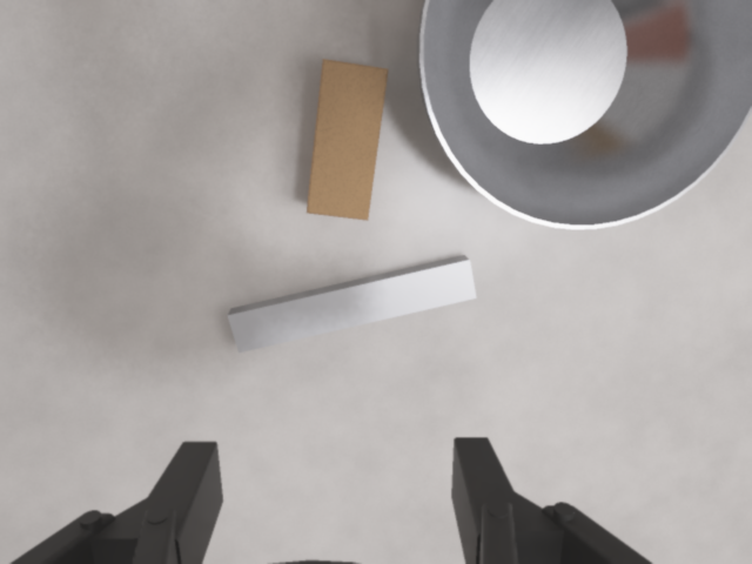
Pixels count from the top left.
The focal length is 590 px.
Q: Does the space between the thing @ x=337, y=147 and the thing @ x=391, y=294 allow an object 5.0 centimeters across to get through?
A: No
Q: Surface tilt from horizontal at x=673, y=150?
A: Roughly 66 deg
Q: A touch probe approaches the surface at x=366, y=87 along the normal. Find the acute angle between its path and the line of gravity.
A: Roughly 0 deg
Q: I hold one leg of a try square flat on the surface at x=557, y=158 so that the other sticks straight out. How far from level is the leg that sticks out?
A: Roughly 54 deg
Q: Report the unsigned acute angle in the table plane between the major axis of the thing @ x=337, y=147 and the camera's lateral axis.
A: Roughly 82 deg
